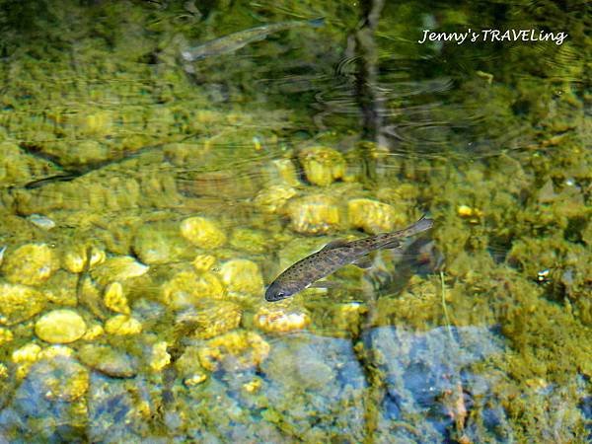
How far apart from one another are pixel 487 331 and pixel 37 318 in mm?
3215

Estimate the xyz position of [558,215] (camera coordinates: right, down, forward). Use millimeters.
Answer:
(2153, -53, 4992)

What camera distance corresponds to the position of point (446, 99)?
19.9 ft

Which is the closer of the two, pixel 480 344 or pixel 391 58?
pixel 480 344

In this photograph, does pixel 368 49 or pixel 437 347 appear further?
pixel 368 49

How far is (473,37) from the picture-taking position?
6824 millimetres

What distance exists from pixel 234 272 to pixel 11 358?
1.66 metres

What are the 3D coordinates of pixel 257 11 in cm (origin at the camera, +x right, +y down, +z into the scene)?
(-48, -259, 749)

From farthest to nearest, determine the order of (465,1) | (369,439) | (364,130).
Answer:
(465,1), (364,130), (369,439)

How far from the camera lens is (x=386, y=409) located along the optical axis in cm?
388

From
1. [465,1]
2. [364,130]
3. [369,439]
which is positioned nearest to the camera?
[369,439]

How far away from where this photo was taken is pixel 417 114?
5.91 meters

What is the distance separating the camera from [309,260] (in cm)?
453

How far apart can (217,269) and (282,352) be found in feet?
2.91

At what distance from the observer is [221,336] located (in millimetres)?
4309

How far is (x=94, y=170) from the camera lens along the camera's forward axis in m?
5.50

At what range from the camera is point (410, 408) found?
12.7 ft

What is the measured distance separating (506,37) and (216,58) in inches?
127

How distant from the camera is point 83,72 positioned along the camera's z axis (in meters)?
6.57

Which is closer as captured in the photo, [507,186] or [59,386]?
[59,386]

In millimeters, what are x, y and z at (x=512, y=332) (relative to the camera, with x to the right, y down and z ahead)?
(1498, 761, 4219)

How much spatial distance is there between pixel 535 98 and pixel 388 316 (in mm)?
3036

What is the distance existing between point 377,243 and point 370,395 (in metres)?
1.20
